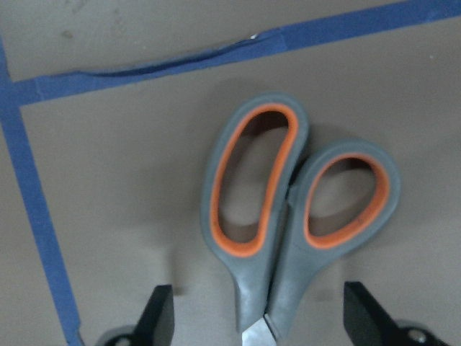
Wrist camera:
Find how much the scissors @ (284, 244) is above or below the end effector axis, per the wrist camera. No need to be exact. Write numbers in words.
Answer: Up three centimetres
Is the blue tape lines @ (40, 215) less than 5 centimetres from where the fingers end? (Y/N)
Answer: N
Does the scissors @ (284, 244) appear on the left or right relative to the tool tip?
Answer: Right
